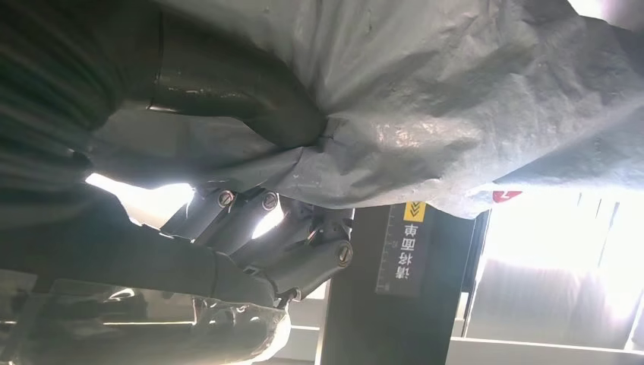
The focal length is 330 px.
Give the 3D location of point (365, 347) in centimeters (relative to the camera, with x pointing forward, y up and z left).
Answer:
(31.7, -15.6, -4.4)

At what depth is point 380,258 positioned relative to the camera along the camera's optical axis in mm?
294

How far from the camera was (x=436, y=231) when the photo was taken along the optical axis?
0.29m

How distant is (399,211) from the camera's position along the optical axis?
0.28 metres

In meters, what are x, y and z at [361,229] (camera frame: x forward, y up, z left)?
(0.288, -0.037, -0.035)

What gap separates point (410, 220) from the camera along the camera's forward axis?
11.25 inches

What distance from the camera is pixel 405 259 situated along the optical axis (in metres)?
0.29

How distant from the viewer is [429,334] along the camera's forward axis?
0.32 m

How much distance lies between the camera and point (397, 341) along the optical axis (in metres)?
0.32

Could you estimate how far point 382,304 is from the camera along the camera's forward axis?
30.5cm

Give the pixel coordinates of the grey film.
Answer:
(424, 98)
